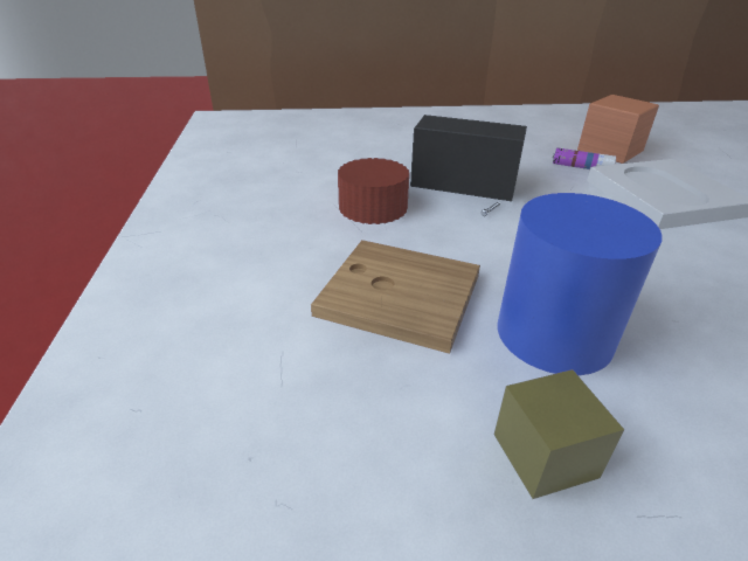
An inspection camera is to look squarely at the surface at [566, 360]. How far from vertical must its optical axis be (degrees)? 90°.
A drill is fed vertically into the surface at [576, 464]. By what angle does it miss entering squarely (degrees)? 90°.
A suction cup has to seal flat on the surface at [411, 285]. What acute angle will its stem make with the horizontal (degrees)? 90°.
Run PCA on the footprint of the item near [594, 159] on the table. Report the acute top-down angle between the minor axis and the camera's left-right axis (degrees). 68°.
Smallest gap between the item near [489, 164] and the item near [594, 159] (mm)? 58 mm.
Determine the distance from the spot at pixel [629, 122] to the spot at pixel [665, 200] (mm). 105 mm.
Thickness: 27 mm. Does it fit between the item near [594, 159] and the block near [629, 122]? No.
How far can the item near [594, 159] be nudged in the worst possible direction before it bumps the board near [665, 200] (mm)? 5 mm.
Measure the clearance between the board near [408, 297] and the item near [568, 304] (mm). 18 mm.
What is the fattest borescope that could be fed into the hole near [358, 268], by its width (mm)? 10 mm.
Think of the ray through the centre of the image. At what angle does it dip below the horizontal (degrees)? 36°.
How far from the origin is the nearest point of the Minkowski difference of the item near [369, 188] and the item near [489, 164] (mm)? 21 mm.
